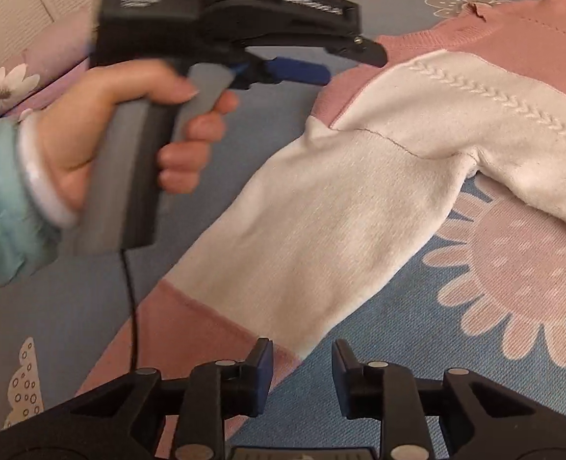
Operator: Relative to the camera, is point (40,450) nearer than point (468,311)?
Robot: Yes
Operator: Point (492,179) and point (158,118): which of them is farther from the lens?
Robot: point (492,179)
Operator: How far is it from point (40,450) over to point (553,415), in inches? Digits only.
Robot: 4.1
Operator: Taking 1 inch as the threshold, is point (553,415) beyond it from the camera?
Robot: Yes
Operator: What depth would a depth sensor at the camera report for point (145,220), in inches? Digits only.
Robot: 7.3
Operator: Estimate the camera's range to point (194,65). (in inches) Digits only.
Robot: 7.7
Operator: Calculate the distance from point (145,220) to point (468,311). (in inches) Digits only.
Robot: 7.0
